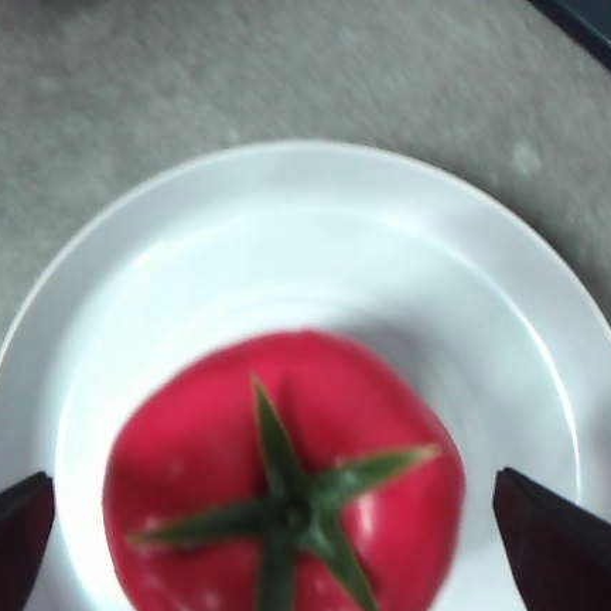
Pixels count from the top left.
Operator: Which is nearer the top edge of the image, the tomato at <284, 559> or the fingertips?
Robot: the fingertips
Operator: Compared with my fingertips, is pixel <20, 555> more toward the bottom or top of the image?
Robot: bottom
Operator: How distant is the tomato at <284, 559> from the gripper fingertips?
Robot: 14 mm
